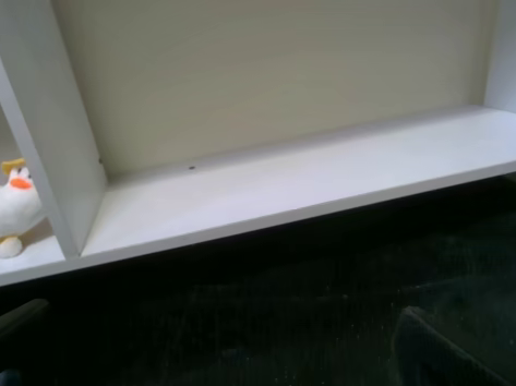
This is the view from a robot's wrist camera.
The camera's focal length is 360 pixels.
> Tell me whether the jaws would still fall short of the white divider at <12, 25> once pushed 0.09 metres along their axis.
[1] Yes
[2] No
1
> Could you tell me how far to the left or right the white divider at <12, 25> is from the fingers?
[1] right: 0.167 metres
[2] left: 0.167 metres
2
